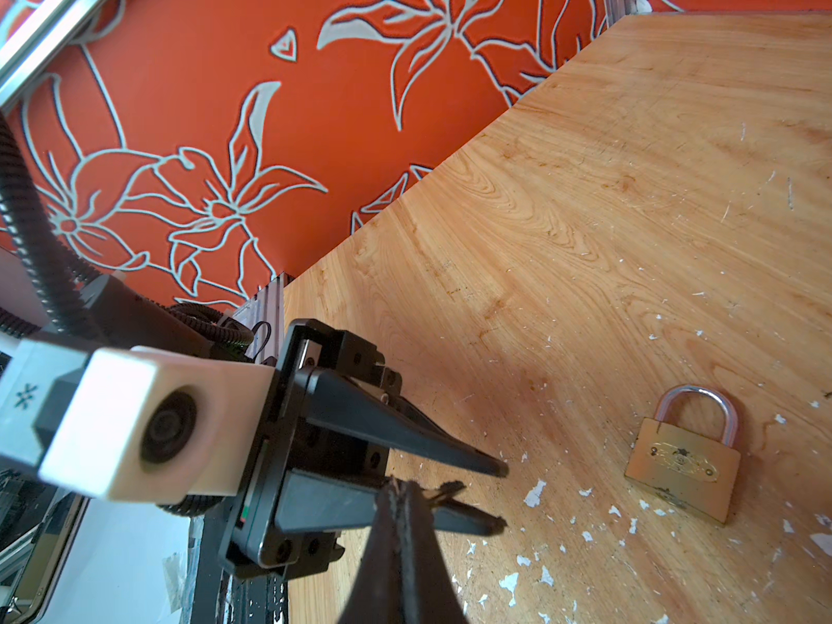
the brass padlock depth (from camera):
20.5 centimeters
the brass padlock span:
7.8 centimeters
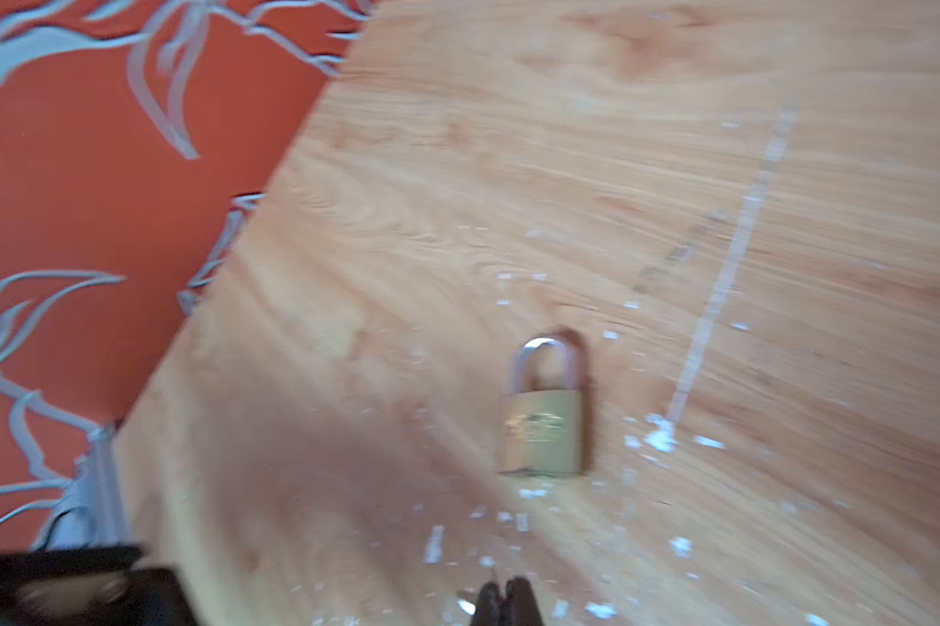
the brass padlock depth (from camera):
24.2 centimeters
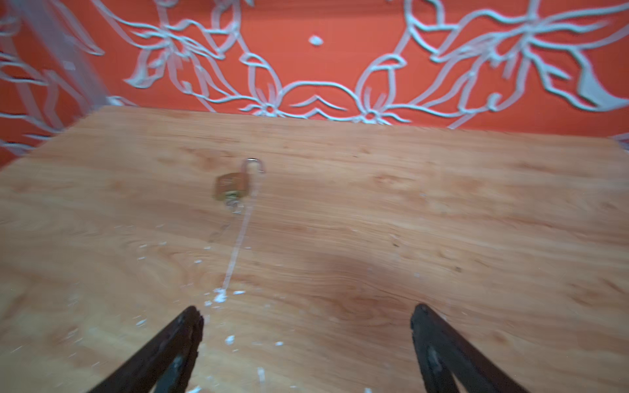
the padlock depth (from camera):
34.3 centimeters
